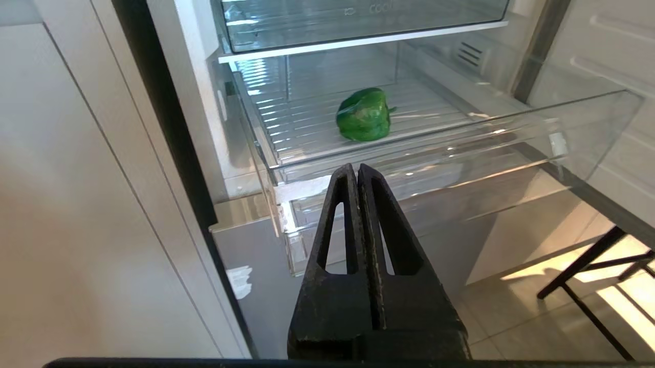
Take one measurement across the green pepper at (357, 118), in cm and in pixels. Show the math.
Actual size ≈ 8.3 cm
Edges: (337, 125), (388, 108)
Apparent size = √((388 − 337)² + (125 − 108)²) = 54 px
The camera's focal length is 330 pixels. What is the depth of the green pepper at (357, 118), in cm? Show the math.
Depth = focal length × actual size / apparent size = 330 × 8.3 / 54 = 50.7 cm
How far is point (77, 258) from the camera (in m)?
0.511
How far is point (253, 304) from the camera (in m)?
0.606
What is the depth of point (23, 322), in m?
0.547
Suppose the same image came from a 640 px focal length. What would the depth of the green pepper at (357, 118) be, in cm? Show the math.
Depth = focal length × actual size / apparent size = 640 × 8.3 / 54 = 98.4 cm
